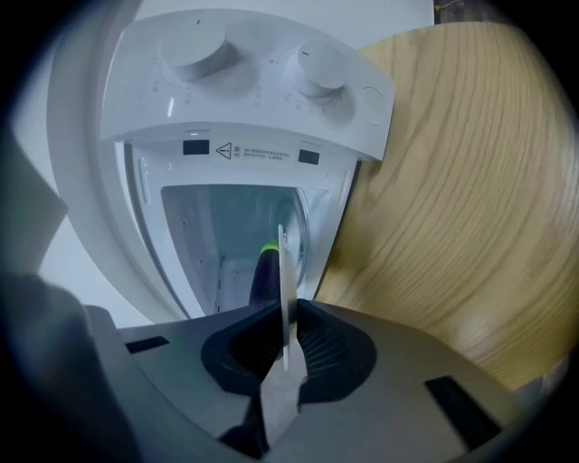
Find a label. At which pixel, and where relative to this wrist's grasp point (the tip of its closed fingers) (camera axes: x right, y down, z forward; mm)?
[260, 154], offset (-22, -123, 7)

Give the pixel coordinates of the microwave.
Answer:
(252, 86)

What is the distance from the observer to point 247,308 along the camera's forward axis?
8.4cm

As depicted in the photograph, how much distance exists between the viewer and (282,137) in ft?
0.338

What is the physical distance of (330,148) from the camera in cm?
12.5

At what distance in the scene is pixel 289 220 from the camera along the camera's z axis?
289 mm

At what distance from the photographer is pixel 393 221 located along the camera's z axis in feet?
0.436

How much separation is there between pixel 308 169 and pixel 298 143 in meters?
0.030

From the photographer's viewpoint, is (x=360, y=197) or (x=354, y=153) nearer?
(x=354, y=153)

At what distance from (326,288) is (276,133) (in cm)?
27.7

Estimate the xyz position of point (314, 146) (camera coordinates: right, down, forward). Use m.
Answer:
(0.022, -0.085, 0.123)

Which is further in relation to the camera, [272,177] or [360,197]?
[360,197]

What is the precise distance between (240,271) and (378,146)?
435 mm

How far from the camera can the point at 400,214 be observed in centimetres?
12.5

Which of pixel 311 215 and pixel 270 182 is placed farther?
pixel 311 215

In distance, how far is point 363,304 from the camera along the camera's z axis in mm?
178

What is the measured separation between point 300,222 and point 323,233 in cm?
5.4

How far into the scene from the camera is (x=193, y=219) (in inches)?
9.95

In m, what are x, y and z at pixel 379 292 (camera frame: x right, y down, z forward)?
(0.115, 0.081, 0.153)
